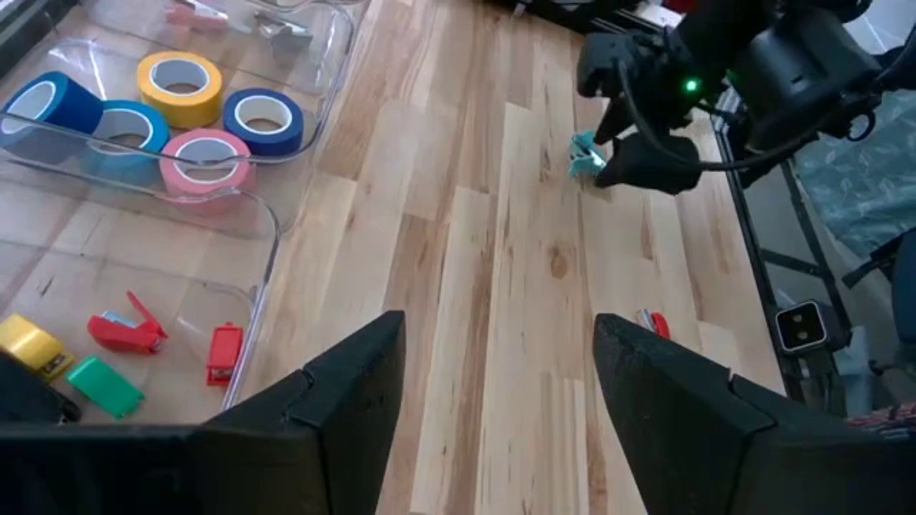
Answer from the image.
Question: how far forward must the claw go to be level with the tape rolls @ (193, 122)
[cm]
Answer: 29.1 cm.

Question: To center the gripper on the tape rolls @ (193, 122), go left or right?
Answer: Left, I think.

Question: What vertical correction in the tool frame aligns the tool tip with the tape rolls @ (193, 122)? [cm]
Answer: Roughly 3.4 cm up.

